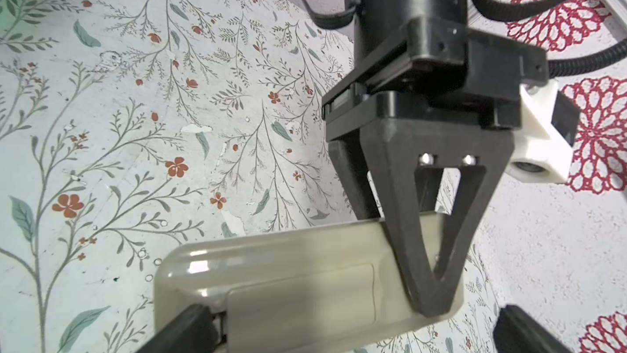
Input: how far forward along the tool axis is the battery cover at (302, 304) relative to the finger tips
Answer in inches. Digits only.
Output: 0.5
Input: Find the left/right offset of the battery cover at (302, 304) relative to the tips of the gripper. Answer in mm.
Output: 19 left
